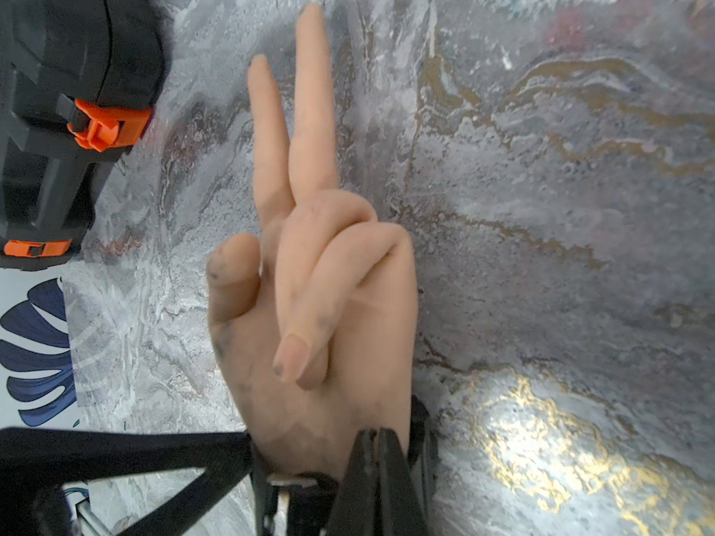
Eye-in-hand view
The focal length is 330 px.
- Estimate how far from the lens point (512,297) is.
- 12 centimeters
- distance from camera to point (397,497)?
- 7 centimeters
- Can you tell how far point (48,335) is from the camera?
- 55 centimeters
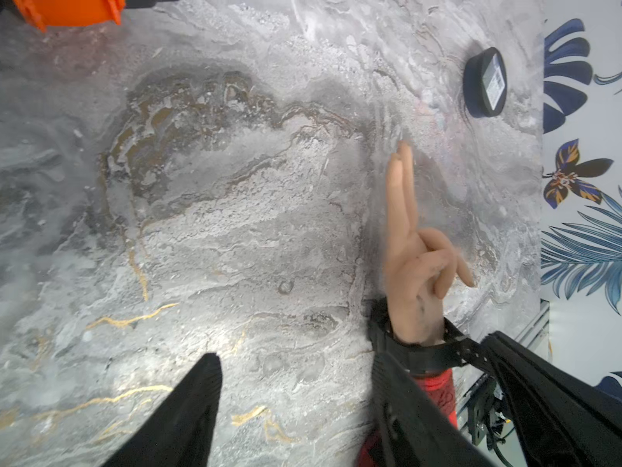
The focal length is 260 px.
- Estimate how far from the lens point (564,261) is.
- 61 centimeters
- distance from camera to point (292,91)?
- 20 centimeters
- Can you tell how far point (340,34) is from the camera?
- 22 centimeters
